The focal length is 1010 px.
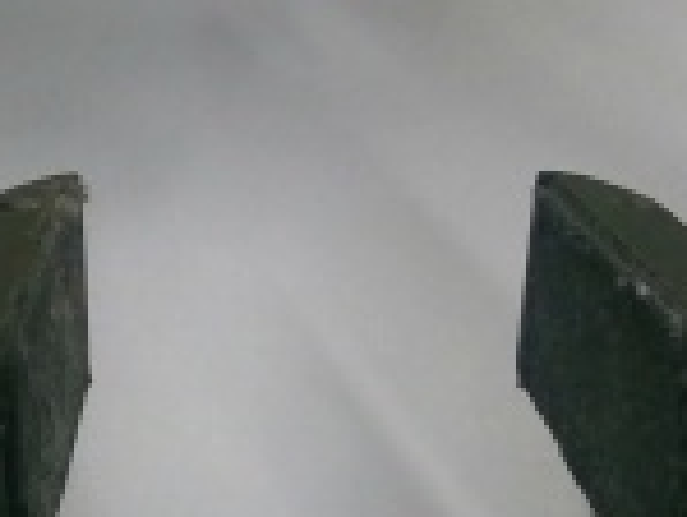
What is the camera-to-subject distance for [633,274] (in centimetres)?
8.5

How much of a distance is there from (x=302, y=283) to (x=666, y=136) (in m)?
0.072

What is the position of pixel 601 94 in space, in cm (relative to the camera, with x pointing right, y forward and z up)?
(4.9, 19.8, 3.2)

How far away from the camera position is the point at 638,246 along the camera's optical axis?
90 millimetres

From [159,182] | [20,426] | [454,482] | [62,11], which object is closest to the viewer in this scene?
[20,426]

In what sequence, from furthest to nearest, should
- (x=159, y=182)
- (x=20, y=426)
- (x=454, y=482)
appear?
(x=159, y=182) > (x=454, y=482) > (x=20, y=426)

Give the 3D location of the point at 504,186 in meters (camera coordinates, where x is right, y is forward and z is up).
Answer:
(0.030, 0.192, 0.014)

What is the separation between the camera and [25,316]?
77 mm

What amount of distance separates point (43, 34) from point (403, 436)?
5.27 inches

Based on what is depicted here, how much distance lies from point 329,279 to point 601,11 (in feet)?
0.263

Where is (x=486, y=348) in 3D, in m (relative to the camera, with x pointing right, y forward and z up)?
(0.024, 0.176, -0.015)

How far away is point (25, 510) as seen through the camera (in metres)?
0.074

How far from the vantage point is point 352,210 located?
0.639ft

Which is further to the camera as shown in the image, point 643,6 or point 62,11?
point 62,11

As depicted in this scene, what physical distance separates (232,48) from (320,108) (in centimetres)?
2.9

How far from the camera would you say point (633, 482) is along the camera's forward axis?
86 millimetres

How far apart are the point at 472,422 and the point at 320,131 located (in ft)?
0.225

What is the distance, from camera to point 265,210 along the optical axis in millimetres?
198

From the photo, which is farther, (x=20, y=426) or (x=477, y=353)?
(x=477, y=353)

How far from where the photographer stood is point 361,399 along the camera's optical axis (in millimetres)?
175

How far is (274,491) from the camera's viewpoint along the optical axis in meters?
0.169

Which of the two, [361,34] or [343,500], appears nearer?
[343,500]

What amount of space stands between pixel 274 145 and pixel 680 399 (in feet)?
0.456
